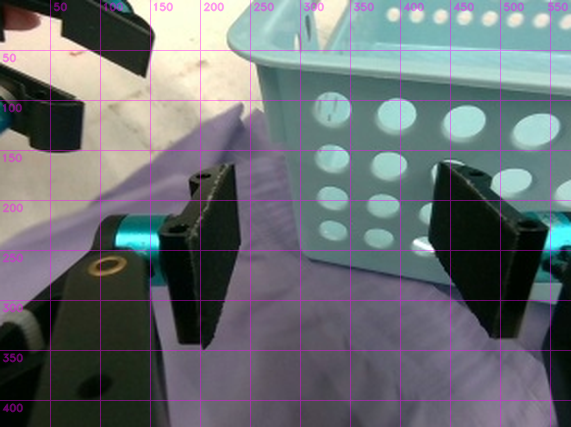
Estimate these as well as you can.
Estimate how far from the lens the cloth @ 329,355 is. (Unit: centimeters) 14.0 cm
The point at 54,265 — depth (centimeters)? 18.1 cm
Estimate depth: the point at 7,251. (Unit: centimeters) 19.1 cm
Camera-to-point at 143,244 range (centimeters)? 7.9 cm
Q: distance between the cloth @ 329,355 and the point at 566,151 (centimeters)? 9.9 cm
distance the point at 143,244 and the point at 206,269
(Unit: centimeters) 1.3 cm
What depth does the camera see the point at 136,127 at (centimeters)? 24.4 cm
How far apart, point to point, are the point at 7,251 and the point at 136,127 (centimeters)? 9.8 cm
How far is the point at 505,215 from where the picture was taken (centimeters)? 6.8 cm
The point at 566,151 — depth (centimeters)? 8.2 cm
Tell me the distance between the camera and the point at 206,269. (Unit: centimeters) 8.0 cm
